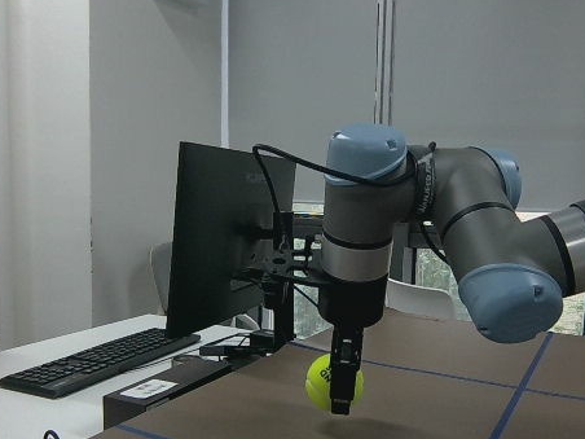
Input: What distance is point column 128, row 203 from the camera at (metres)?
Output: Somewhere near 2.397 m.
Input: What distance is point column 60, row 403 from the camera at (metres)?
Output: Somewhere near 1.035 m.
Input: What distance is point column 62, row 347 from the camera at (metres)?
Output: Somewhere near 1.379 m.
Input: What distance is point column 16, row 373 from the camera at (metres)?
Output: Somewhere near 1.131 m.
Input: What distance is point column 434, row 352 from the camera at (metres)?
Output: Somewhere near 1.017 m.
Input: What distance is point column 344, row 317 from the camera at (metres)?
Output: Somewhere near 0.624 m.
